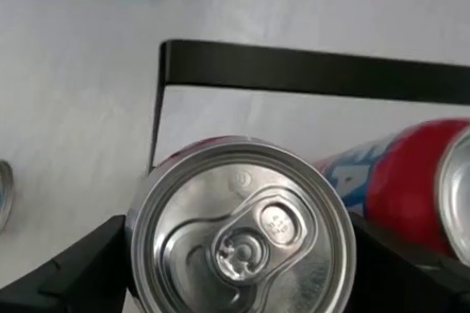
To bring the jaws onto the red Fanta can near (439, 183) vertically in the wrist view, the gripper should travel 1.9 centimetres up.
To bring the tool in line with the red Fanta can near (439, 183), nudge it right.
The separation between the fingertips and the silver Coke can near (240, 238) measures 2.3 centimetres.
